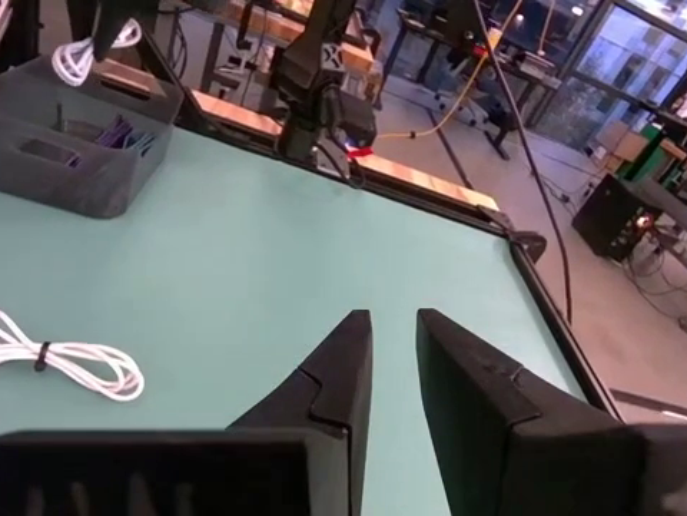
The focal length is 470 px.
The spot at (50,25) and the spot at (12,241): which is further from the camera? the spot at (50,25)
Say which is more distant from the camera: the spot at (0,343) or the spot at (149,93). the spot at (149,93)
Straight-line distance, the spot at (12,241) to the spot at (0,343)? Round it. 12cm
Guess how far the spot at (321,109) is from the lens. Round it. 62cm
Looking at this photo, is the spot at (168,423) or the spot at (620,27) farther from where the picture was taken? the spot at (620,27)
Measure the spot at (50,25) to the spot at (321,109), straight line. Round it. 34cm
